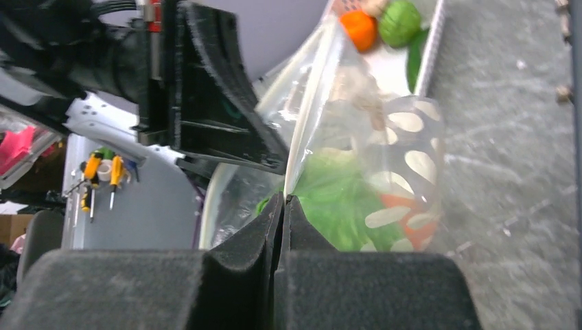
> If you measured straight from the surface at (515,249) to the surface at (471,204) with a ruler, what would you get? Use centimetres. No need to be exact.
7 cm
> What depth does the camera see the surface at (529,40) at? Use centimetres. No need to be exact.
45 cm
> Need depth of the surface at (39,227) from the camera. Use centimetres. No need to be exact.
88 cm
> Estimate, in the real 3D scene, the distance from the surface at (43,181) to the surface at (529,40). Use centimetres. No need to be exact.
176 cm
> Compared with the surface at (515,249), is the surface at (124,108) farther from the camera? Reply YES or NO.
YES
